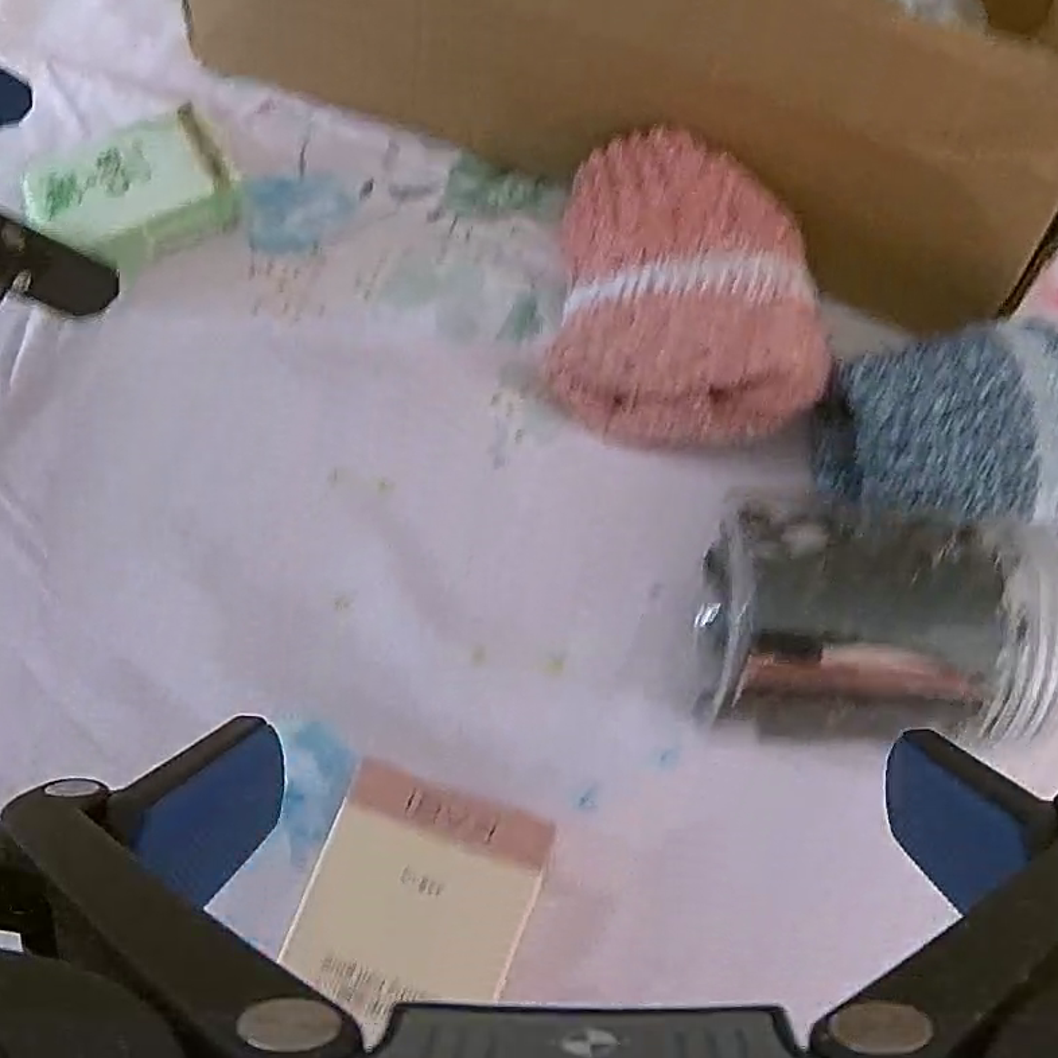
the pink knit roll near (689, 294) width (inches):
2.6
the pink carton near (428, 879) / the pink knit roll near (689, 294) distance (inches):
5.7
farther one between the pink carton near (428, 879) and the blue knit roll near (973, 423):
blue knit roll
